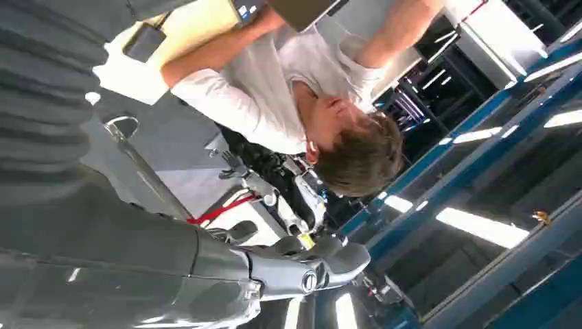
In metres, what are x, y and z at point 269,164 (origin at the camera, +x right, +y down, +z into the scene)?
(-0.158, -0.015, 2.140)

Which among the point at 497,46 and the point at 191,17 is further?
the point at 497,46

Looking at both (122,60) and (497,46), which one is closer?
(122,60)

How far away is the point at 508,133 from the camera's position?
3.685 metres

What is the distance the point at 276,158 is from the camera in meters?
2.220

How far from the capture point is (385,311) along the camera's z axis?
204.0cm

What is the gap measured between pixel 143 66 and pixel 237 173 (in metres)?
1.456

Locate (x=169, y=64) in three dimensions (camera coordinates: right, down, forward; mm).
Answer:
(-255, -215, 620)

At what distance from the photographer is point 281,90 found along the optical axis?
73.3cm

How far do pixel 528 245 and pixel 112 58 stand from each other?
2553 mm

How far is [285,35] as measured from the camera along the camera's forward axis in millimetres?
765

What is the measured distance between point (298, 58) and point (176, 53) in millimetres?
303

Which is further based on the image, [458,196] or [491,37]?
[491,37]

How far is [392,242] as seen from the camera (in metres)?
3.904

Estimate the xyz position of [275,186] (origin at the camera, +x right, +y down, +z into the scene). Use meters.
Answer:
(-0.108, 0.136, 2.037)

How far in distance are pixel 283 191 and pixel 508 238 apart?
1778 mm

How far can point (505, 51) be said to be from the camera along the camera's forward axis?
15.633 ft

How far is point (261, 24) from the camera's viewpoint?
0.701 meters

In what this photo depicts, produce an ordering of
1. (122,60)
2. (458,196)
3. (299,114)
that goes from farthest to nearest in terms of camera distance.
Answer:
(458,196), (299,114), (122,60)

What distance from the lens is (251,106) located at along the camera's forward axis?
2.230 ft

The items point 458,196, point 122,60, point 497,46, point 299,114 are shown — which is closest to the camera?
point 122,60

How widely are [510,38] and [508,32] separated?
0.344ft

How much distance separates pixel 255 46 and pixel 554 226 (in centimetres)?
235.9
